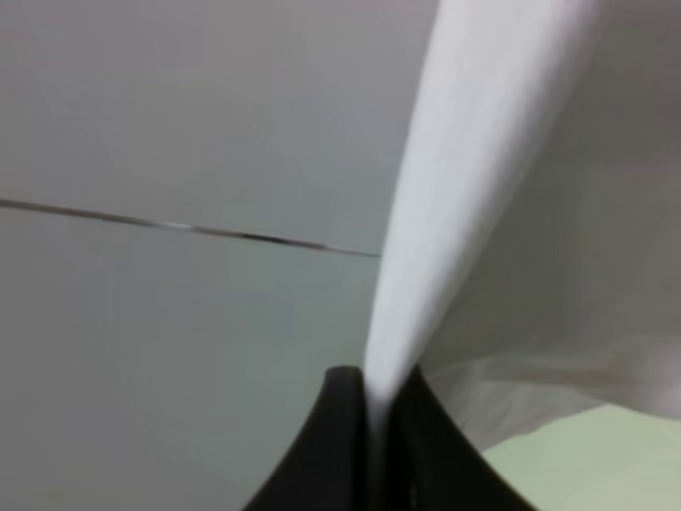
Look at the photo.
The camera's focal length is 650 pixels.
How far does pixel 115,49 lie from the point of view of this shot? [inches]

Maybe 17.6 inches.

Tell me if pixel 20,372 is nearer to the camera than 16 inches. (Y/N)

N

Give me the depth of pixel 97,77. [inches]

About 17.8 inches from the camera.

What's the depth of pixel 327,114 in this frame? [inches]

20.0 inches.

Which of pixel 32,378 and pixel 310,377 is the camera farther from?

It would be pixel 310,377.

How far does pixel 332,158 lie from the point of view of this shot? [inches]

20.9 inches, roughly.

